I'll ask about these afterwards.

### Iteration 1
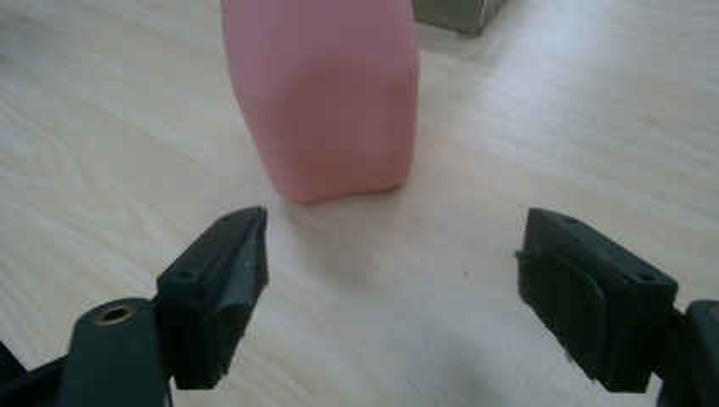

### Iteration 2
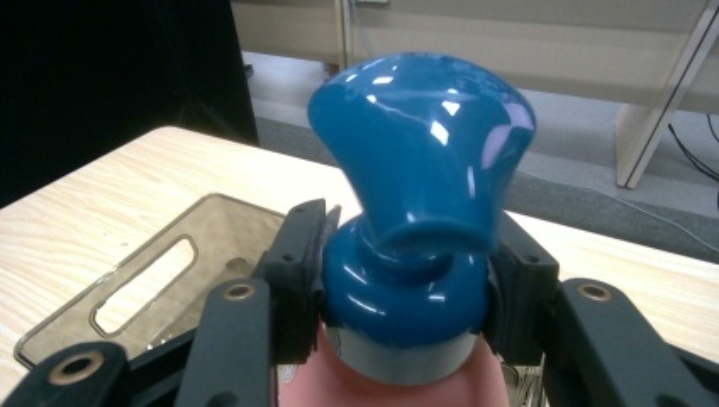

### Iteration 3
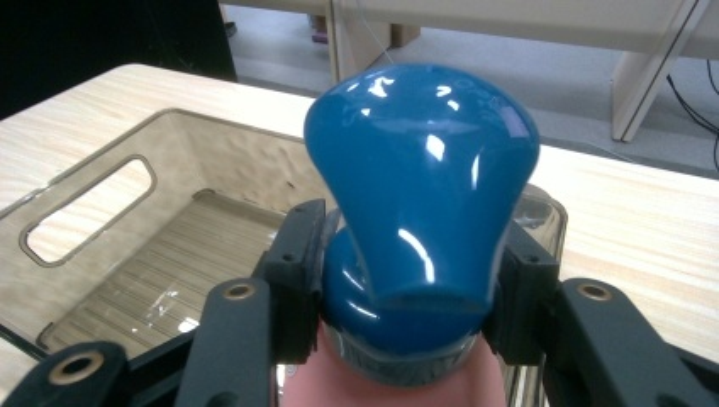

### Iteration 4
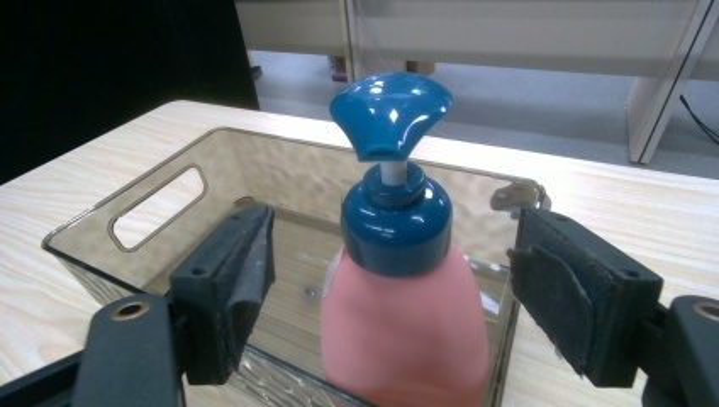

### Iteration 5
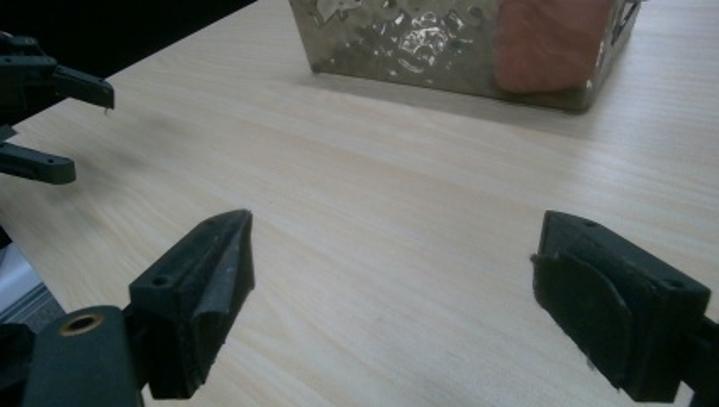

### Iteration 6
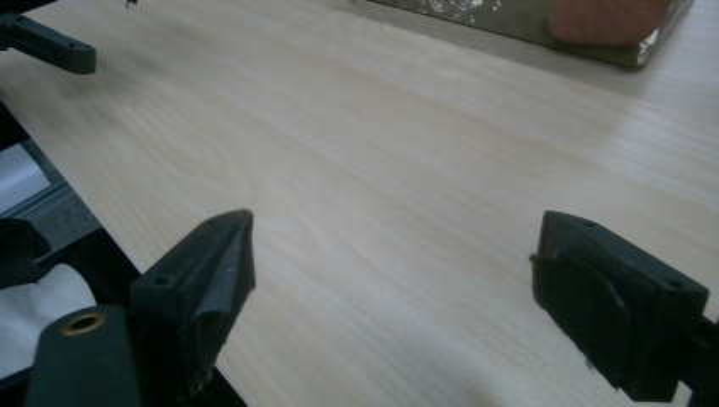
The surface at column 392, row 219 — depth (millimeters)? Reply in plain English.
I'd say 183 millimeters.

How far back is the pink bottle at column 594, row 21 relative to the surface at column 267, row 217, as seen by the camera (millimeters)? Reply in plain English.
My estimate is 42 millimeters.

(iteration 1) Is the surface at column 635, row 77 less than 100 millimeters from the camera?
No

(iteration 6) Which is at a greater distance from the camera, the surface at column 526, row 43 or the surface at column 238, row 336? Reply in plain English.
Looks like the surface at column 526, row 43.

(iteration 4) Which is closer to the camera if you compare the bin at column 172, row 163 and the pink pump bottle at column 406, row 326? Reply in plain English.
The pink pump bottle, it seems.

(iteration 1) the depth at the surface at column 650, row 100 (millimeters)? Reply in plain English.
Estimated at 207 millimeters.

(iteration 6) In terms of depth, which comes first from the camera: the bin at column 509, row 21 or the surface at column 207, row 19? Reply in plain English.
The bin at column 509, row 21.

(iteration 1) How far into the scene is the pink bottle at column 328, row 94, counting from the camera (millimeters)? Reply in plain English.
About 125 millimeters from the camera.

